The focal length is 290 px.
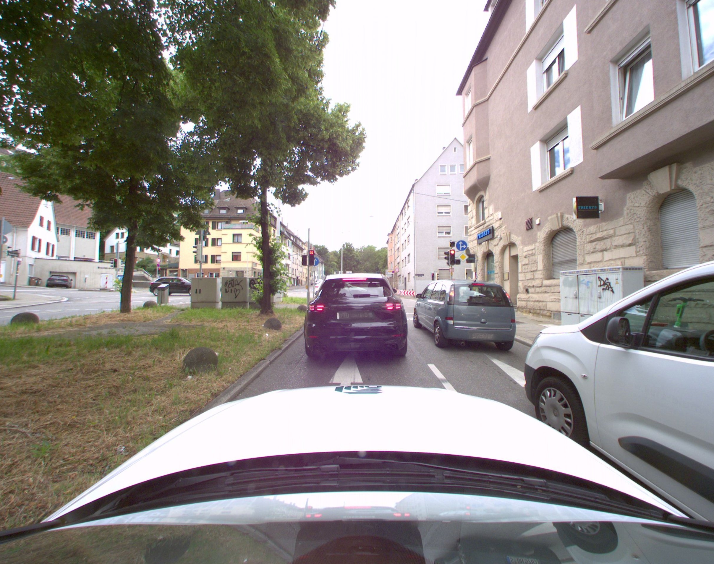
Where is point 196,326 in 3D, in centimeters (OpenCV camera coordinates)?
(-451, 122, 801)

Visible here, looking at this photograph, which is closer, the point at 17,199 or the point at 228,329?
the point at 228,329

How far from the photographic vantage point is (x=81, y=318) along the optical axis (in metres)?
8.92

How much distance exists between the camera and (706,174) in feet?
18.5

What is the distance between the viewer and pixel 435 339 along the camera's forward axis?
22.2 ft

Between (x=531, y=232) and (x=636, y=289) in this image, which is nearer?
(x=636, y=289)

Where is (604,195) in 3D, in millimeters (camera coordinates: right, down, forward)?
(6875, -2373, 8018)

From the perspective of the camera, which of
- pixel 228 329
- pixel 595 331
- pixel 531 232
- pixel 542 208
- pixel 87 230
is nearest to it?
pixel 595 331

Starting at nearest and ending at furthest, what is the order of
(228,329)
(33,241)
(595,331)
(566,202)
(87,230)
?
(595,331) → (228,329) → (87,230) → (566,202) → (33,241)

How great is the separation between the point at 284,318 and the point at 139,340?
4726 millimetres

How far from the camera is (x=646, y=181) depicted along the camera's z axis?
22.4ft

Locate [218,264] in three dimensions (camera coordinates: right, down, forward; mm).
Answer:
(-24457, -3068, 50078)

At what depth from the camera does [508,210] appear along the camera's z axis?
13192 mm

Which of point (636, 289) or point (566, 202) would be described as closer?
point (636, 289)

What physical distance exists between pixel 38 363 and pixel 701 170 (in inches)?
466

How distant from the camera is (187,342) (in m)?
5.50

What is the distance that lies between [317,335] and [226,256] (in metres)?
47.1

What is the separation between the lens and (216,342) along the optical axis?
19.4ft

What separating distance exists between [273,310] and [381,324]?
6.29 meters

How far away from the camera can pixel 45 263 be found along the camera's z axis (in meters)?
33.1

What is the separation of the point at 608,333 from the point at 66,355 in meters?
6.70

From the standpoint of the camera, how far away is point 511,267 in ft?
44.1

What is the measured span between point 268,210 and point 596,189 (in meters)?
10.1
